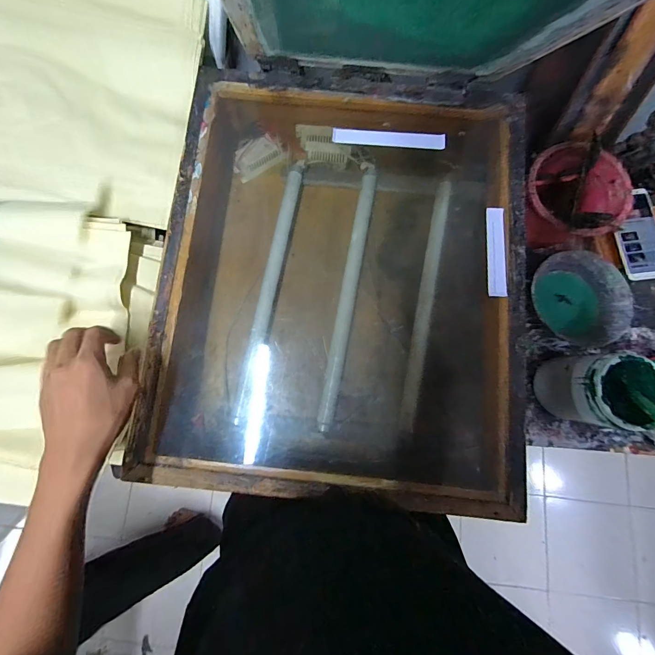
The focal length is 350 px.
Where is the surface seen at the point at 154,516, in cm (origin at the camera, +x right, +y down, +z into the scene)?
(-62.7, 67.4, 126.7)

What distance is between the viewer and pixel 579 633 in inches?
49.45

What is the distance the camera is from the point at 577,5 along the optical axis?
28.9cm

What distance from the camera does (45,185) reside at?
0.45 metres

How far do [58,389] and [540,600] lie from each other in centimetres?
157.7

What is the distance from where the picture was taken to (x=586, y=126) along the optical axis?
577 millimetres

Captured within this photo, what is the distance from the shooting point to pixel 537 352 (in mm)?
626

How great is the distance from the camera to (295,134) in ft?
2.01

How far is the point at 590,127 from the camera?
0.58 metres

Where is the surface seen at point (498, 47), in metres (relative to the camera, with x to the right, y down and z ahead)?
(0.186, -0.308, 0.373)

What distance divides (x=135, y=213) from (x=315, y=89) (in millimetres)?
327

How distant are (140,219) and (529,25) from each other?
0.52m

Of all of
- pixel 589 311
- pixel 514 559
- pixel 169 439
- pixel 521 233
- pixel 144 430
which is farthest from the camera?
pixel 514 559

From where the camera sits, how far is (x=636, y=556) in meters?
1.36

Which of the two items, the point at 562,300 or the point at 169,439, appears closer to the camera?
the point at 169,439

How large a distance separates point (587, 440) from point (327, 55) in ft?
2.35

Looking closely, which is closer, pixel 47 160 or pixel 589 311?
pixel 47 160

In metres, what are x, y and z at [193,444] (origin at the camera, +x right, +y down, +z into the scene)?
(-0.213, 0.182, 0.552)

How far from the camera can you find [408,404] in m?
0.55

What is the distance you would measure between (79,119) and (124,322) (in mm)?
311

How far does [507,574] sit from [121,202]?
5.223 feet

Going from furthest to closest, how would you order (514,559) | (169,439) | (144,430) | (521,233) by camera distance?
(514,559) > (169,439) > (521,233) > (144,430)

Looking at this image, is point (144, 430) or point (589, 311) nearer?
point (144, 430)
